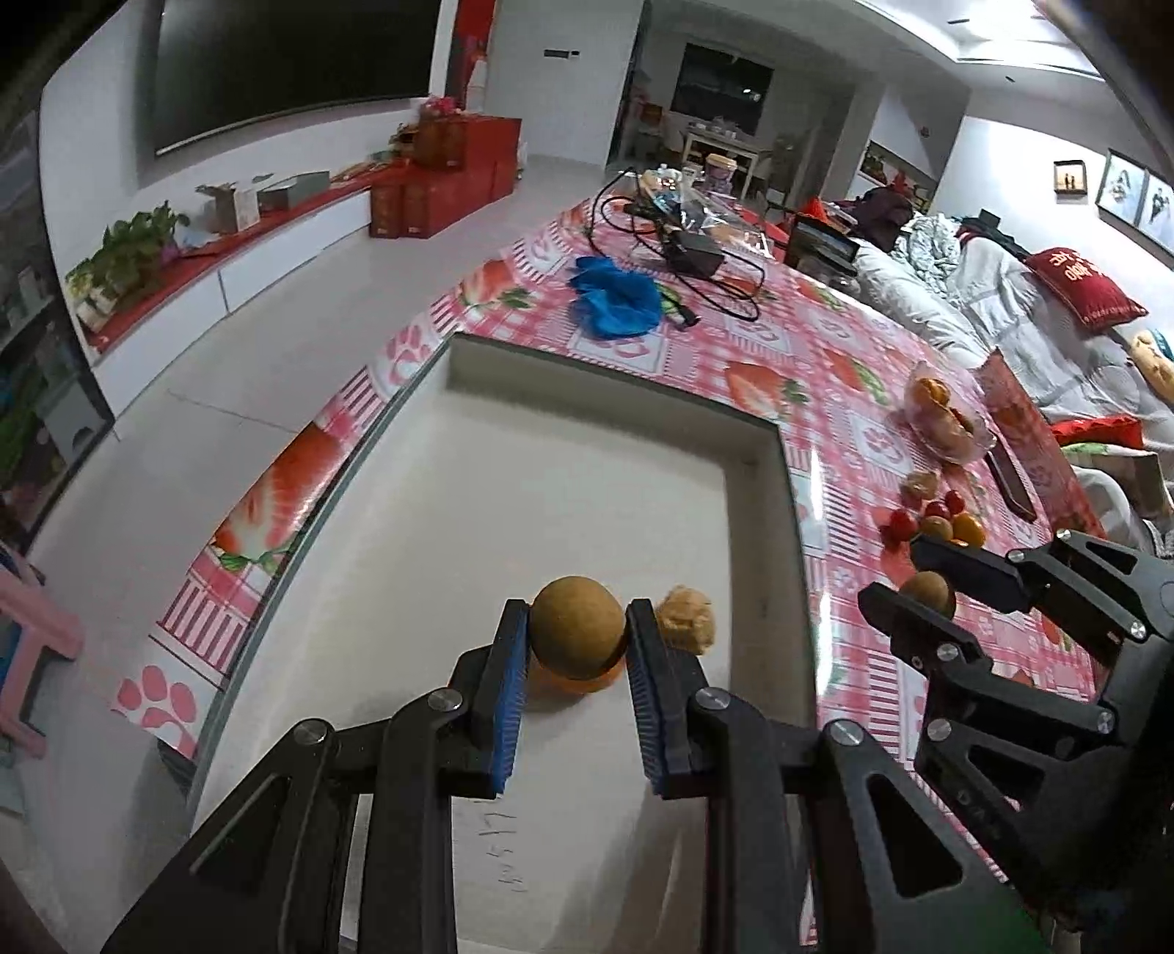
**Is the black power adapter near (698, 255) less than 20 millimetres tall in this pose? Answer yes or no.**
No.

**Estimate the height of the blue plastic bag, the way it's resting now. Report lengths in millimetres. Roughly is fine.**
27 millimetres.

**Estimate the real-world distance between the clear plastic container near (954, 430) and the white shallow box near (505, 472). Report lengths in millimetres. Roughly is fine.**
411 millimetres.

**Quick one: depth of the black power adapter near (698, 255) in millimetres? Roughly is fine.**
460 millimetres.

